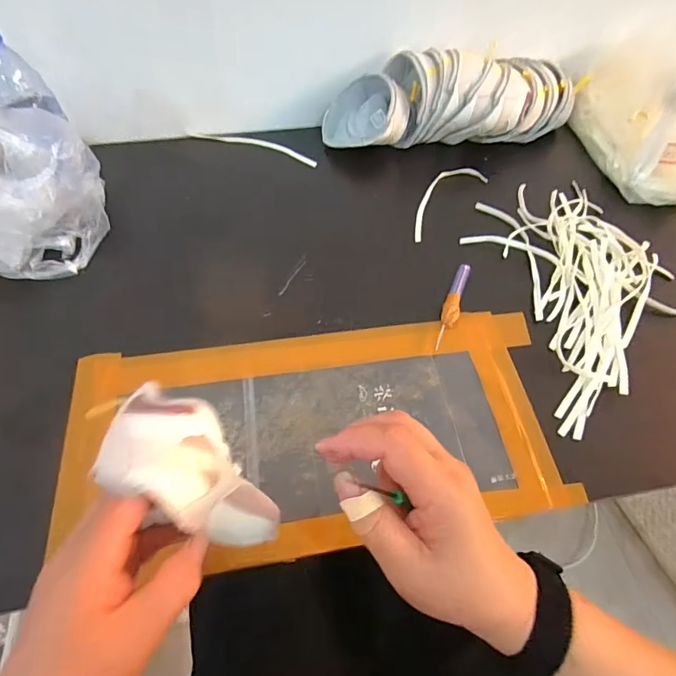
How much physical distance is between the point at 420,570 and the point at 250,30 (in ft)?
2.305

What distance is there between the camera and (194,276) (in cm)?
59.3

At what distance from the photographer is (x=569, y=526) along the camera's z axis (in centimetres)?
104.2

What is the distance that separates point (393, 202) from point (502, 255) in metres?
0.178

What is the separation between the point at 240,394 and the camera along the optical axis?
421 millimetres

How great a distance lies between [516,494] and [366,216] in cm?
41.1

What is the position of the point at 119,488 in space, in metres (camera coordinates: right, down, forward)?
(-0.116, 0.080, 0.230)

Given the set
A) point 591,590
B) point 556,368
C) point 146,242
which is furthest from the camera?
point 591,590

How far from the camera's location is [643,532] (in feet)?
3.533

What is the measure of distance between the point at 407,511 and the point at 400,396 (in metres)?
0.183

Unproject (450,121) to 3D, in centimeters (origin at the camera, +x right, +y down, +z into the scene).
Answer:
(15.6, -30.3, 60.2)

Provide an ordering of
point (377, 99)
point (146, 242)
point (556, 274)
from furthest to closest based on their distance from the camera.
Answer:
point (377, 99), point (146, 242), point (556, 274)

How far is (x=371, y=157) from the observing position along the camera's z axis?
0.650m

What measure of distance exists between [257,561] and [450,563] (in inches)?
7.34

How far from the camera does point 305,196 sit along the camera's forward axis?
64.1cm

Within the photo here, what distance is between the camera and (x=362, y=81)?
0.636 metres

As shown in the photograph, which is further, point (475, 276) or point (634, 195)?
point (634, 195)

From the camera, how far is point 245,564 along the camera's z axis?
34.9 centimetres

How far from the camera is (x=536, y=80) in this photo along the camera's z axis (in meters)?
0.600

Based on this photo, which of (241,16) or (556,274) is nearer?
(556,274)

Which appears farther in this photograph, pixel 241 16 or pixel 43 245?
pixel 241 16

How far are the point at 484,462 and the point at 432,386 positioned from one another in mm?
84

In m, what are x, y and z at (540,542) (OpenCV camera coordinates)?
(0.478, 0.483, 1.018)
